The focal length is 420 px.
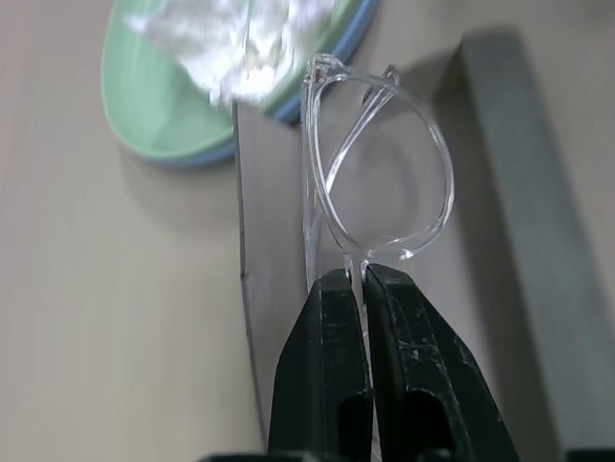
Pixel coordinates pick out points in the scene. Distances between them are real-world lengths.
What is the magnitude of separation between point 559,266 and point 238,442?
15.3 cm

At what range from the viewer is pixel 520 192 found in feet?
0.392

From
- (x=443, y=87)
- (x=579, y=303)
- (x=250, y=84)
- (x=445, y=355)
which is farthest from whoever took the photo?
(x=250, y=84)

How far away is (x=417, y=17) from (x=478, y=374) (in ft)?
0.538

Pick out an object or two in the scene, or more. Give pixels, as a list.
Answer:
- glasses (376,169)

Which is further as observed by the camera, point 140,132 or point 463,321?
point 140,132

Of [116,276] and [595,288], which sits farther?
[116,276]

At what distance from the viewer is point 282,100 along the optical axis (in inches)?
7.31

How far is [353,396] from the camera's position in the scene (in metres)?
0.060

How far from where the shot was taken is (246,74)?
0.660ft

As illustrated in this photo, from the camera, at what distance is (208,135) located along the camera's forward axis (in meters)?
0.219

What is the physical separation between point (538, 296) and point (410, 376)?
7.0 centimetres

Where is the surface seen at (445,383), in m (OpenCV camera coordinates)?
(0.021, 0.023, 0.061)

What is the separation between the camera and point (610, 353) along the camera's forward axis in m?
0.105

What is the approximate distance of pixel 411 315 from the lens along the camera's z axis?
73 millimetres

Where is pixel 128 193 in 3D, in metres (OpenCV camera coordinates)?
(-0.115, -0.024, 0.267)

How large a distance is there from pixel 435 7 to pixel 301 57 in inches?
2.40

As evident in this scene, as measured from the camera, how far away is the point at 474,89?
130 millimetres
